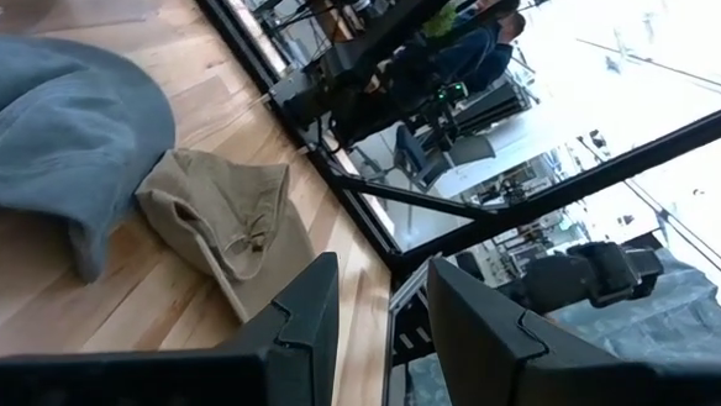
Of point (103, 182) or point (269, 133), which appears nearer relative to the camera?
point (103, 182)

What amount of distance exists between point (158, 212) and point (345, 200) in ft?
1.488

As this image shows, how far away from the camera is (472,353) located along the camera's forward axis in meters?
0.077

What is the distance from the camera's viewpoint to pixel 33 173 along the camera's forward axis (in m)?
0.228

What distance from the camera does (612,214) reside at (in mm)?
4264

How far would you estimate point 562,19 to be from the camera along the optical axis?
4.559 meters

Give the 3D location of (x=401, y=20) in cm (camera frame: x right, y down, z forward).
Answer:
(6.1, -27.0, 59.2)

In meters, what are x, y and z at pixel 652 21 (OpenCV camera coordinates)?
(3.047, -1.894, 4.139)

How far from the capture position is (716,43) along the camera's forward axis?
3.780 metres

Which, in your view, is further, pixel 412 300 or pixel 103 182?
pixel 412 300

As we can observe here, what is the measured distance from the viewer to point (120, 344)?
287 millimetres

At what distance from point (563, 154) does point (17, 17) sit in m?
4.953

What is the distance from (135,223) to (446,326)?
0.335 m

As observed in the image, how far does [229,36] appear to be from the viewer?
2.156ft

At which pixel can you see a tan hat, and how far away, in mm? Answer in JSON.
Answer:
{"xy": [222, 211], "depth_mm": 450}

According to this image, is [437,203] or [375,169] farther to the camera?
[375,169]

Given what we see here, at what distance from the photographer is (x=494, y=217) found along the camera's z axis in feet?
2.446

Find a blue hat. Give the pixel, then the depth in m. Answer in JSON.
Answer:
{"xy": [50, 143], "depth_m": 0.239}

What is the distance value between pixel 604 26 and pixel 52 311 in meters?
5.416
